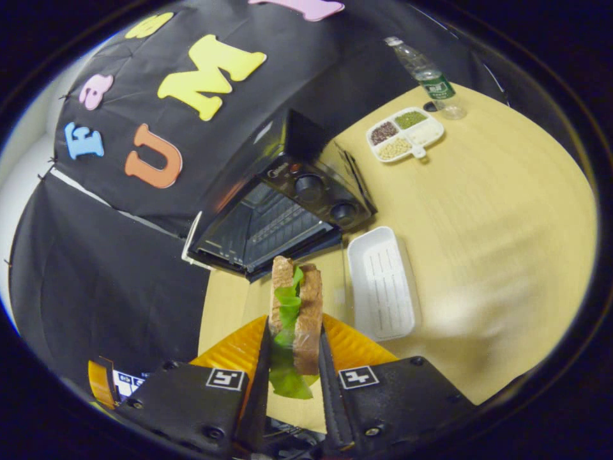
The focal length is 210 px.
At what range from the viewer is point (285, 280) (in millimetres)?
136

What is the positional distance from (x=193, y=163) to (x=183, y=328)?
3.405ft

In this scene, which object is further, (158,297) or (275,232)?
(158,297)

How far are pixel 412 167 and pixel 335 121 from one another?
405mm

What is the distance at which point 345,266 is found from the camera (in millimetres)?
317

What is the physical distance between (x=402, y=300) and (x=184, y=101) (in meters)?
0.805

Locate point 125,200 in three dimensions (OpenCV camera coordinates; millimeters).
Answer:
(-977, -191, 792)

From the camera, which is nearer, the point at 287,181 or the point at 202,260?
the point at 287,181

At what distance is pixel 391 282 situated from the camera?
24.7cm

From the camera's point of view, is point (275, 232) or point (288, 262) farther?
point (275, 232)

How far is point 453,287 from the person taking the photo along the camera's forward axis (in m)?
0.185

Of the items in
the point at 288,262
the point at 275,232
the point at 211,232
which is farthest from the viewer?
the point at 275,232

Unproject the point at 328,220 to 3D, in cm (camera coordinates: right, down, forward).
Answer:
(3.4, -1.7, 31.0)

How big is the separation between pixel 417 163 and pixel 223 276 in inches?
28.91

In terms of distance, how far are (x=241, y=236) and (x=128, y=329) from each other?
1.030 metres

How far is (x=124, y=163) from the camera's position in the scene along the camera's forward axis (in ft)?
1.993

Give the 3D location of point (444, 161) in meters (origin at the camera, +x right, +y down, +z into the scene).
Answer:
(0.224, -0.124, 0.260)

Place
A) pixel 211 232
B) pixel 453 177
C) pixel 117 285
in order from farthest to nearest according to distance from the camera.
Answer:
pixel 117 285 > pixel 211 232 > pixel 453 177

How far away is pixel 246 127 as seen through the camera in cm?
58.6

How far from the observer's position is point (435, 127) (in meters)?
0.280

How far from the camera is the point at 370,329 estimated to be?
229 millimetres

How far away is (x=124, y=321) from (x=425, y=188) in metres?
1.421

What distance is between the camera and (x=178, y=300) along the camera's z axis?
3.274 feet
